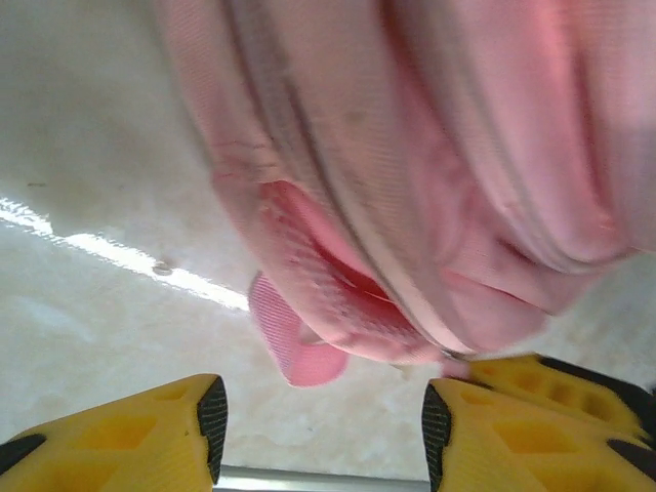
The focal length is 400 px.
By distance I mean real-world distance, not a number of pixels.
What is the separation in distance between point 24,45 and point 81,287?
0.238 feet

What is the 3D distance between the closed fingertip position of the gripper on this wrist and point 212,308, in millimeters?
82

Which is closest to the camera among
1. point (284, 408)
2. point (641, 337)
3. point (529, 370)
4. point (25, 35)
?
point (25, 35)

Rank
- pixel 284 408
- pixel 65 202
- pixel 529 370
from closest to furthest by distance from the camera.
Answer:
1. pixel 65 202
2. pixel 529 370
3. pixel 284 408

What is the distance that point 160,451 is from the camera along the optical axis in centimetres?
6.1

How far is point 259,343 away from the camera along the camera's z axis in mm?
181

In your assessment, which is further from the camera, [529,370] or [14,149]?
[529,370]

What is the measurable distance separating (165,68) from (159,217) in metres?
0.047

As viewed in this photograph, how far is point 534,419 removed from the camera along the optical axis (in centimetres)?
7.1

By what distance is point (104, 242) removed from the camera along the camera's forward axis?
0.131 m

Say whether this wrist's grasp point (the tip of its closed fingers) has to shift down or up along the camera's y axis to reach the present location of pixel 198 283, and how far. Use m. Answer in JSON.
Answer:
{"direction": "up", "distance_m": 0.021}

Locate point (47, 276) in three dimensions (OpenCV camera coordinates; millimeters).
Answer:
(-88, 9, 128)

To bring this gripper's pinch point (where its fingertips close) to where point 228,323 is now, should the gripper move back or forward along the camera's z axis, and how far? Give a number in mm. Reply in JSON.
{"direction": "forward", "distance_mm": 75}

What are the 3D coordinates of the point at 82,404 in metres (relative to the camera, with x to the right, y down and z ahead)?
(-0.092, 0.060, 0.154)

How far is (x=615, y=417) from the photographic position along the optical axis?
0.137m

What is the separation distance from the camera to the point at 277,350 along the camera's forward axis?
0.181 metres

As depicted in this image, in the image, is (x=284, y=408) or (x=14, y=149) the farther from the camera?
(x=284, y=408)

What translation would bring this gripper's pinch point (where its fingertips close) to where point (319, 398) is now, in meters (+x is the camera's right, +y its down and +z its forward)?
(-0.002, 0.046, 0.124)

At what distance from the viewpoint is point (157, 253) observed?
14.1 cm

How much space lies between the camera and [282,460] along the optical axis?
8.96 inches

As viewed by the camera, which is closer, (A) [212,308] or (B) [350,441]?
(A) [212,308]

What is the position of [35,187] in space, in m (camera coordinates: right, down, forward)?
(-0.083, -0.018, 0.116)

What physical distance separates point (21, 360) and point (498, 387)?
0.170 meters

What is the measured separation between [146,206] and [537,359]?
0.521 feet

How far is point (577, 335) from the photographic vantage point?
13.39 inches

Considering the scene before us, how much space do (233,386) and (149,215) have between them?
0.092 meters

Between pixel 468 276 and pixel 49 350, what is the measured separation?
14.5cm
